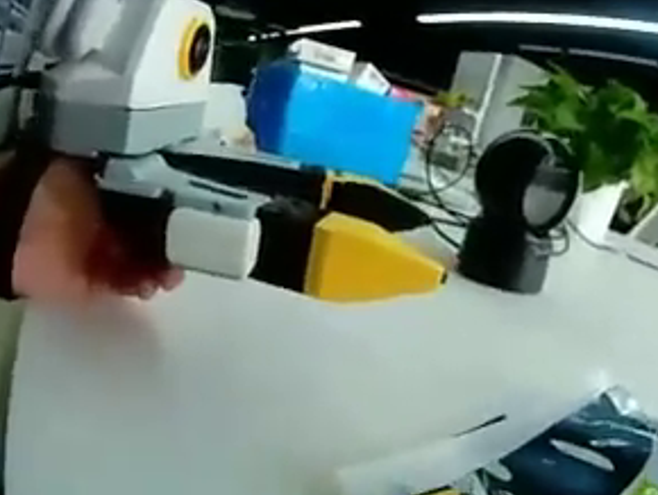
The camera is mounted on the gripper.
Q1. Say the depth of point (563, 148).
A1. ~37.1 cm

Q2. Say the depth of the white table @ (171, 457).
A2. ~14.8 cm

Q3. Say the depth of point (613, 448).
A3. ~13.9 cm

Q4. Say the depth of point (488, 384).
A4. ~22.7 cm

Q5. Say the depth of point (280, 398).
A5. ~19.3 cm

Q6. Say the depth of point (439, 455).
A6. ~15.4 cm

